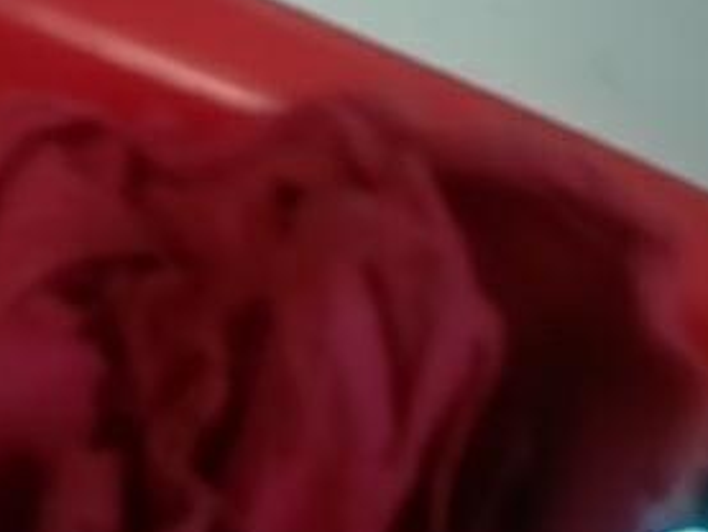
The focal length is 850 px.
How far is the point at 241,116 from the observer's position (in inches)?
2.54

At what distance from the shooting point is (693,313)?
0.067 meters

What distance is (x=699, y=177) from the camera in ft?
0.320

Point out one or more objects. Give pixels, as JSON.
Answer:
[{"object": "red paper", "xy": [264, 489]}]

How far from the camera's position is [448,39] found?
0.095 metres

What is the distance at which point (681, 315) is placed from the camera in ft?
0.219

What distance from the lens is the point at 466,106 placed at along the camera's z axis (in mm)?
65
